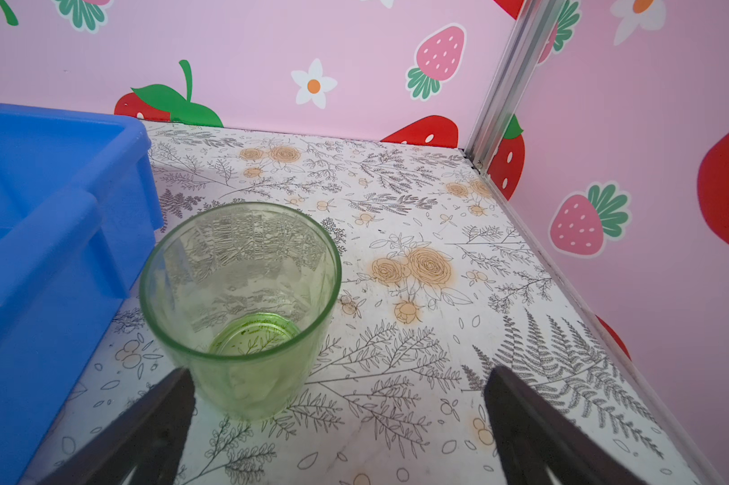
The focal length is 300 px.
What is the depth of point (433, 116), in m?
0.48
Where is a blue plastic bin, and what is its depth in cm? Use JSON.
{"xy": [37, 214], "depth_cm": 12.8}
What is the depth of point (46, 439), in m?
0.15
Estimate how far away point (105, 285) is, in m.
0.18
